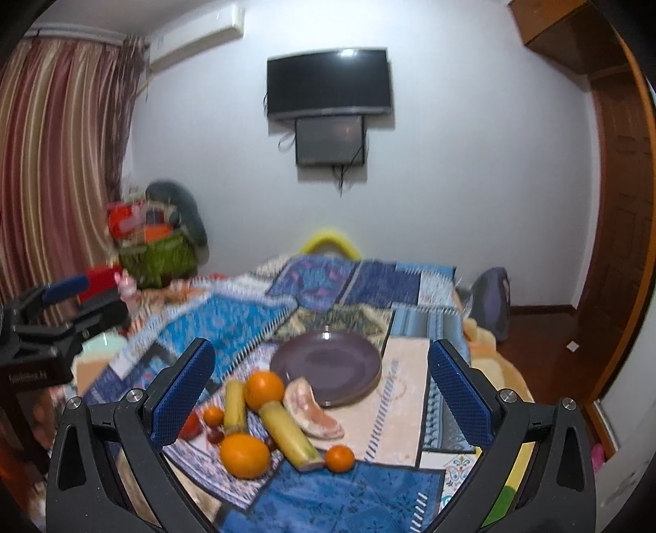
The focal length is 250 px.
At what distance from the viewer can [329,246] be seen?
1.56 m

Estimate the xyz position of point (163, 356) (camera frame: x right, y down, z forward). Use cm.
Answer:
(-32.3, 17.4, 43.2)

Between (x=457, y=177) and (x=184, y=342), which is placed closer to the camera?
(x=184, y=342)

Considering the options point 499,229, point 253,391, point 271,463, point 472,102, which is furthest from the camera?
point 499,229

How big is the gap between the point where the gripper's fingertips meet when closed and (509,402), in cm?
9.4

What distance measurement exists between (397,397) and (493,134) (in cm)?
158.1

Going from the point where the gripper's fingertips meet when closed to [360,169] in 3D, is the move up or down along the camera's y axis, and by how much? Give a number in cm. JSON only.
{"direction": "up", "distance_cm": 62.8}

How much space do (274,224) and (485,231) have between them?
1.36 metres

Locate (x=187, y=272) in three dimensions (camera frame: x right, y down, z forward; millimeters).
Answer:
(-1009, 1, 1758)

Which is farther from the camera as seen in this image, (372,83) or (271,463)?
(372,83)

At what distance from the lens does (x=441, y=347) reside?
10.2 centimetres

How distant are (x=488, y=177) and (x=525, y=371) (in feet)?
3.85

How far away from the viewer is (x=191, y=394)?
85 millimetres

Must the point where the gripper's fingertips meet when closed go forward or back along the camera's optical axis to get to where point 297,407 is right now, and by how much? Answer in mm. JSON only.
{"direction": "forward", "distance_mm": 193}

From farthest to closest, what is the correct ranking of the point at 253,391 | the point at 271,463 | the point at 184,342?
the point at 184,342, the point at 253,391, the point at 271,463

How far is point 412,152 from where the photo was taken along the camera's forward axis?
1276mm

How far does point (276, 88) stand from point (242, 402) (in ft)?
5.14

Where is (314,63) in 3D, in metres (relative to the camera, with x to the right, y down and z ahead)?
(-0.032, -1.217, 1.116)

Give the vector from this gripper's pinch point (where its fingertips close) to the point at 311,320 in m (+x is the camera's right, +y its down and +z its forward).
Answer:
(-0.021, 0.080, 0.471)

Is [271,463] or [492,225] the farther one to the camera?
[492,225]

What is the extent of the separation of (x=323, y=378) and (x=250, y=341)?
0.584 ft

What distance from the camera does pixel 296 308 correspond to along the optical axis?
638mm

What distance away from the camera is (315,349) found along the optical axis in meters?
0.48

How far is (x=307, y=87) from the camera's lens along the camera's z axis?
118.3 cm

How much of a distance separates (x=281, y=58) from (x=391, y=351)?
1.64 metres

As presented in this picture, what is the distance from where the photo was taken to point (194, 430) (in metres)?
0.28

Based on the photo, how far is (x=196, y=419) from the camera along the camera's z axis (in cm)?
29.2
